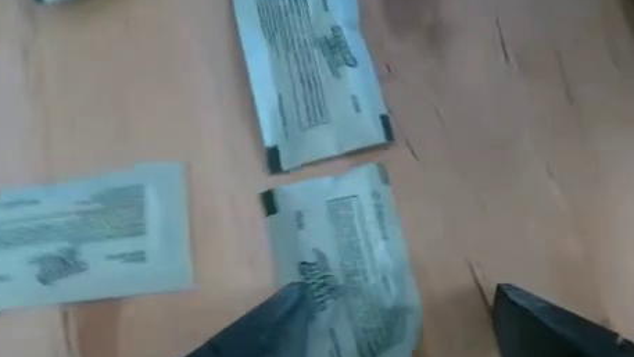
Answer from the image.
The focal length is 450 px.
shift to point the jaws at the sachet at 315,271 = Left 2 centimeters, then up 0 centimeters.
